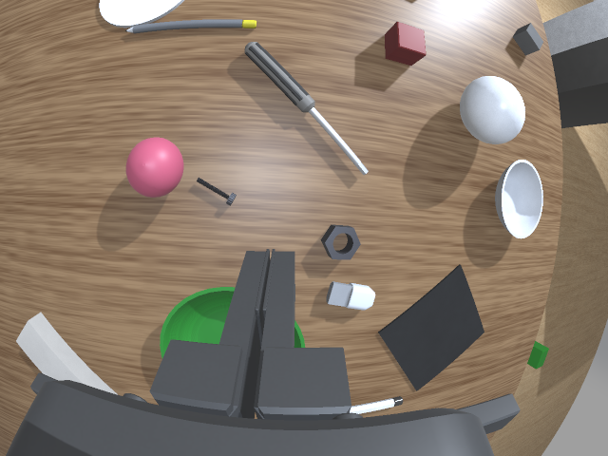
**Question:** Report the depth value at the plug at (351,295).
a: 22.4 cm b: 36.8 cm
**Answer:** a

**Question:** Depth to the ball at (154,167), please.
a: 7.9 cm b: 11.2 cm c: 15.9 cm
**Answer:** c

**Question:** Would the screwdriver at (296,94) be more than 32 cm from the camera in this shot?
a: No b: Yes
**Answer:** a

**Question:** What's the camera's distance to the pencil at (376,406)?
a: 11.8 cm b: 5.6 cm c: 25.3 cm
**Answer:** c

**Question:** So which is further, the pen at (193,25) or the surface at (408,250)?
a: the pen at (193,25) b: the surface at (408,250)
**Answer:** b

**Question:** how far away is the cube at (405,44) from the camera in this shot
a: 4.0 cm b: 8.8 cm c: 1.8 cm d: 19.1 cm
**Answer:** d

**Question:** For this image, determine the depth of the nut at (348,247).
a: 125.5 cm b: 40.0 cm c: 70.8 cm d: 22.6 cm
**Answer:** d

